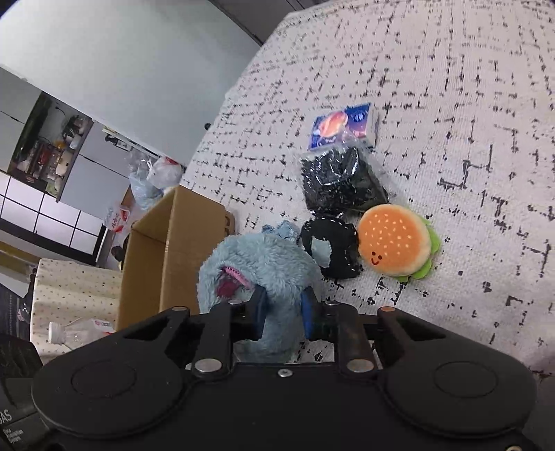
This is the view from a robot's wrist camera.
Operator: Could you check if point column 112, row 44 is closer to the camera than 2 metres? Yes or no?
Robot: Yes.
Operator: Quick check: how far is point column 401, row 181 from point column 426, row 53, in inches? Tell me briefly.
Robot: The straight-line distance between point column 401, row 181 and point column 426, row 53 is 7.2 inches.
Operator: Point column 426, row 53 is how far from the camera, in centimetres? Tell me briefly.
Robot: The z-distance from the camera to point column 426, row 53 is 21.9 centimetres.
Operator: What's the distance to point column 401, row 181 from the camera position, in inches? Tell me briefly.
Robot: The range from the camera to point column 401, row 181 is 7.8 inches.
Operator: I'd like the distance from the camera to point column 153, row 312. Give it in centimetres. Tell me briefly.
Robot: The range from the camera to point column 153, row 312 is 33.7 centimetres.
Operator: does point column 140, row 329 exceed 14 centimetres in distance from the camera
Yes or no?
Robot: No.
